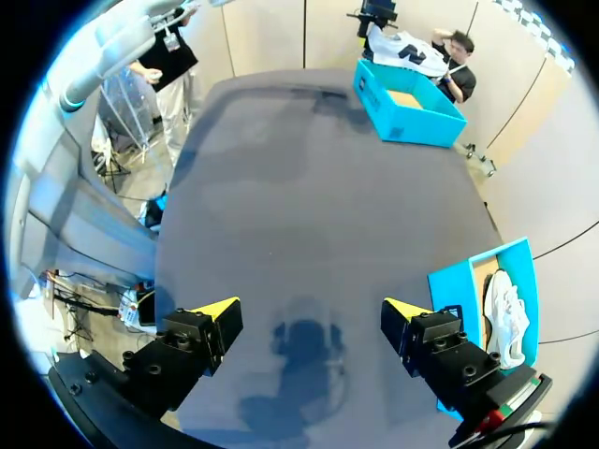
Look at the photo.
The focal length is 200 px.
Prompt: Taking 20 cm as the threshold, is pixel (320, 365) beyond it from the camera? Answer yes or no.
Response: yes

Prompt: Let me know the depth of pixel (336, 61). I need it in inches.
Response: 49 in

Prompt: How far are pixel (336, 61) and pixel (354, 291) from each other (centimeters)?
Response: 180 cm

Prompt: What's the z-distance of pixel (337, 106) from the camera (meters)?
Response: 0.60 m

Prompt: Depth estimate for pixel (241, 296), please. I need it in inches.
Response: 14 in

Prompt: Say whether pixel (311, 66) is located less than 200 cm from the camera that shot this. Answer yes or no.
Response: yes

